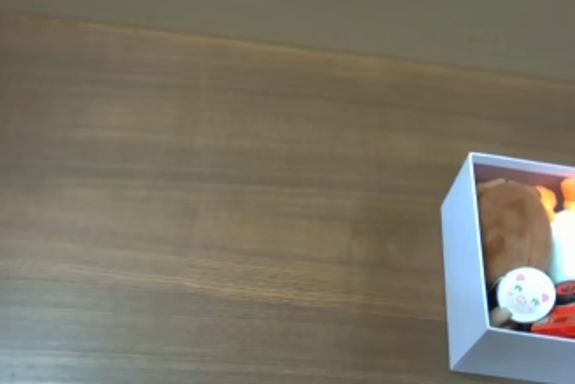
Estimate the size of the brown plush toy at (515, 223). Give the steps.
Real span ~ 8.1 cm
Edge pixels: (510, 181), (520, 265)
Span in the image = sqrt((520 - 510)**2 + (265 - 181)**2) = 85 px
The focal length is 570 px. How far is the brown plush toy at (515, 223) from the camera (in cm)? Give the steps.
Distance from the camera = focal length * real span / span in the image = 570 * 8.1 / 85 = 54.3 cm
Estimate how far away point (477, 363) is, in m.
0.504
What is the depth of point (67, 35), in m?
0.723
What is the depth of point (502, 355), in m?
0.483
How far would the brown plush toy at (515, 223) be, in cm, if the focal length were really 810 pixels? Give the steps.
Distance from the camera = focal length * real span / span in the image = 810 * 8.1 / 85 = 77.2 cm
